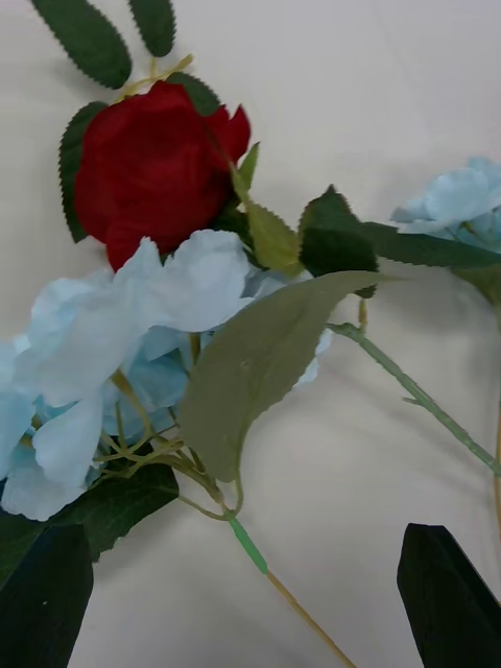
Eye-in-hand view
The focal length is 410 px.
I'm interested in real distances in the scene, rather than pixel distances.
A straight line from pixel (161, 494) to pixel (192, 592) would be 2.3 in long.
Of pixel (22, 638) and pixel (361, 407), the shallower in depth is pixel (22, 638).
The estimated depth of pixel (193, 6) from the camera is 10.8 in.
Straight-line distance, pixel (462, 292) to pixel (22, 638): 12.0 in.
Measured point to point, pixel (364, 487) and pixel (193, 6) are 13.0 in apart.
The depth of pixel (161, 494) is 6.7 in.
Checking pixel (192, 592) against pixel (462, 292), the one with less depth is pixel (192, 592).
